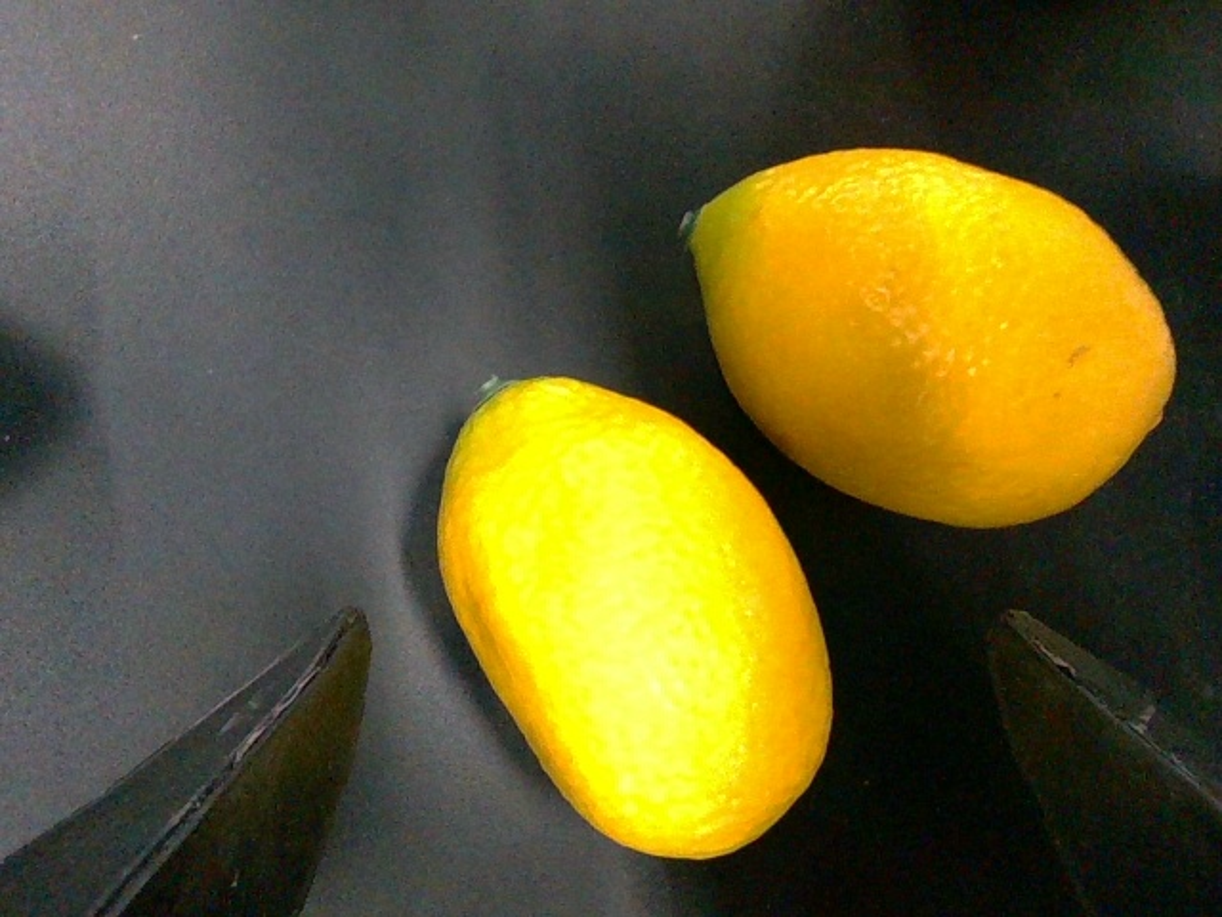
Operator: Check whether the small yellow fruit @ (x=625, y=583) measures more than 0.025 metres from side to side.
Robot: yes
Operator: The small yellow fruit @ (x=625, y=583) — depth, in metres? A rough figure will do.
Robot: 0.11 metres
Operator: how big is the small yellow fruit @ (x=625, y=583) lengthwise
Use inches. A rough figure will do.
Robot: 3 inches
